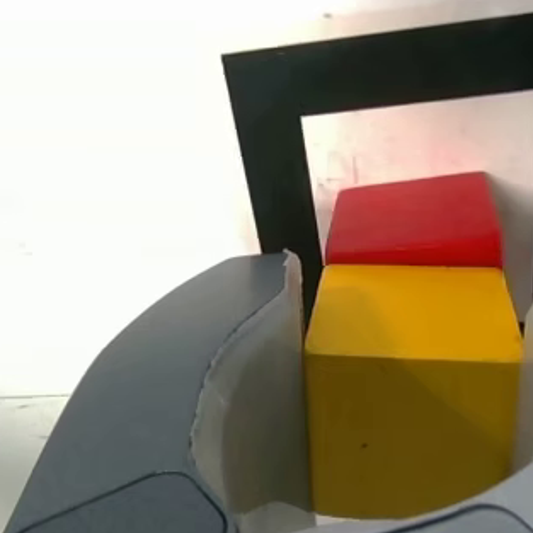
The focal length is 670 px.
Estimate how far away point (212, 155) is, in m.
0.186
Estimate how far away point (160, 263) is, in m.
0.207
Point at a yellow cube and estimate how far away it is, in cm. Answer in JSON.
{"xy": [412, 346], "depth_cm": 12.0}
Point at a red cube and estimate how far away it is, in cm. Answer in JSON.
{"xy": [428, 222], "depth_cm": 15.7}
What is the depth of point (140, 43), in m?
0.171
